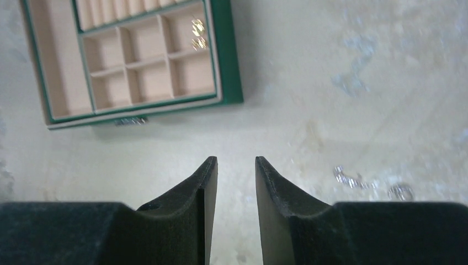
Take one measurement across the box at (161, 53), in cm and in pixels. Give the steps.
Actual size: about 23.1 cm
Edge pixels: (33, 64), (235, 48)
Size in pixels = sqrt((235 - 33)^2 + (64 - 48)^2) = 203 px
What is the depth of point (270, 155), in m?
0.27
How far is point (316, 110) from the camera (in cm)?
25.1
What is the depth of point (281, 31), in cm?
25.0
